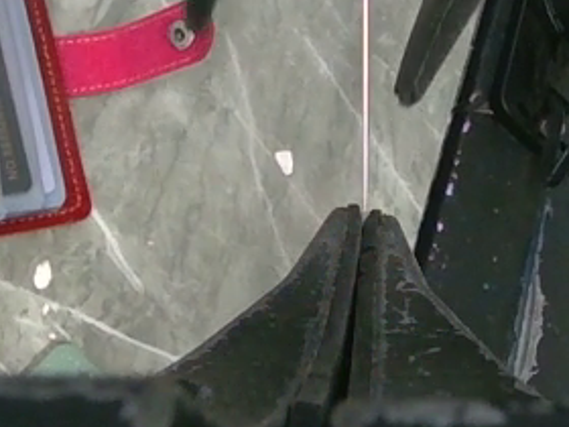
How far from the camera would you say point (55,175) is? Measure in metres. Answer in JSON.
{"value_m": 0.280}
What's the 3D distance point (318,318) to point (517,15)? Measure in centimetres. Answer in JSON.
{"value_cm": 39.9}
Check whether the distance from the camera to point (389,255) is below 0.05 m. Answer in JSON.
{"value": false}
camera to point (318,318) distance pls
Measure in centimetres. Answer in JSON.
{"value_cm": 9.7}
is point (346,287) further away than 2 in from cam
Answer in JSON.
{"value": true}
